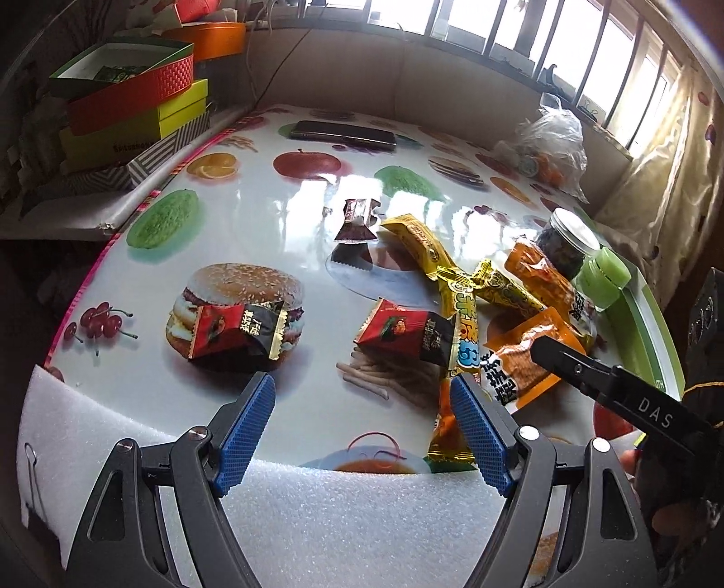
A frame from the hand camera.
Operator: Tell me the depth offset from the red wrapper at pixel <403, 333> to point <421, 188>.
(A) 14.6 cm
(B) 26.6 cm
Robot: (A)
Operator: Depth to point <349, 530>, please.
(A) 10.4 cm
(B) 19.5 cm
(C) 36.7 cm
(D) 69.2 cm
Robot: (A)
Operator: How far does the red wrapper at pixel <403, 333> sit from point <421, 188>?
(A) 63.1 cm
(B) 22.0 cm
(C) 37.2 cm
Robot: (B)
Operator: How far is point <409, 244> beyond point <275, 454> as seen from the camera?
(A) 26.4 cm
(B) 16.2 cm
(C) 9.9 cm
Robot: (C)
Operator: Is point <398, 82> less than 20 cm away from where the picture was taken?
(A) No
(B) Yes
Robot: (A)
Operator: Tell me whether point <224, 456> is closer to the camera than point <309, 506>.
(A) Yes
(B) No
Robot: (A)
